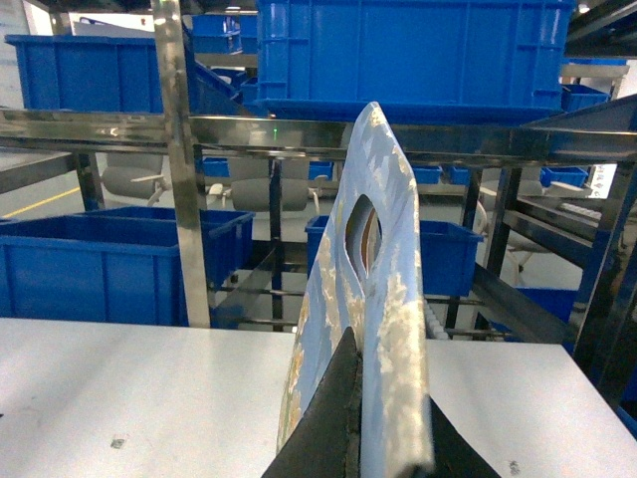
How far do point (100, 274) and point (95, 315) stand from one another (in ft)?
0.287

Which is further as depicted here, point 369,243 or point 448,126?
point 448,126

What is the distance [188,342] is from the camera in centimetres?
65.1

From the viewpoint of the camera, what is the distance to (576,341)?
69.0 cm

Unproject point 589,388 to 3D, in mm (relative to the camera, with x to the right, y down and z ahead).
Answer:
(392, 211, 592)

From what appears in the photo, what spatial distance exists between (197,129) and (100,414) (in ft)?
1.317

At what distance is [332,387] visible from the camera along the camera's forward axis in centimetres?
7.4

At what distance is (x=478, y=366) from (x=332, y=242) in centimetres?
57.2

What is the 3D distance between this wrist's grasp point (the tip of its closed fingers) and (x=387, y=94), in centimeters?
50.9

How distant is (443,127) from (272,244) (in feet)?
2.877

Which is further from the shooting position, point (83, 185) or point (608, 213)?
point (83, 185)

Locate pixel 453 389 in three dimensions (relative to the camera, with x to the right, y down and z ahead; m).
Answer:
(0.183, 0.206, 0.574)

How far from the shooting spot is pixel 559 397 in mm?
570

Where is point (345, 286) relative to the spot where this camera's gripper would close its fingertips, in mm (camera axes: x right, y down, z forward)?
(-3, -11, 18)

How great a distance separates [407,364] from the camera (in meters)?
0.067

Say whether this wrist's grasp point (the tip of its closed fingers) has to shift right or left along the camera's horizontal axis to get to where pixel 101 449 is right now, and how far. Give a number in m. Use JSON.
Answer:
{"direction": "left", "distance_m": 0.274}

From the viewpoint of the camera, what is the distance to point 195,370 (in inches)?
23.33

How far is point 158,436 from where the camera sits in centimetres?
48.3

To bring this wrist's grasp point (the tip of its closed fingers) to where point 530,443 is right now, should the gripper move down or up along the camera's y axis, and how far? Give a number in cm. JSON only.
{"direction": "down", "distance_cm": 22.3}

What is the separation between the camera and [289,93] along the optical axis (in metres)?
0.554

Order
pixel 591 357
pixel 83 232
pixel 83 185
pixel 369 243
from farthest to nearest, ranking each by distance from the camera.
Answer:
pixel 83 185, pixel 83 232, pixel 591 357, pixel 369 243

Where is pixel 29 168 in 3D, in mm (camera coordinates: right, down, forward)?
(-855, -226, 1139)

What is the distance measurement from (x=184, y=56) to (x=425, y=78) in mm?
328

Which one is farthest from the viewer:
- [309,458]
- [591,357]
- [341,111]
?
[591,357]

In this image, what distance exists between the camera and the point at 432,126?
526 mm

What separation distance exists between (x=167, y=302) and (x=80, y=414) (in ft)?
0.865

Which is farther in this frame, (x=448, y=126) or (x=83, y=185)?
(x=83, y=185)
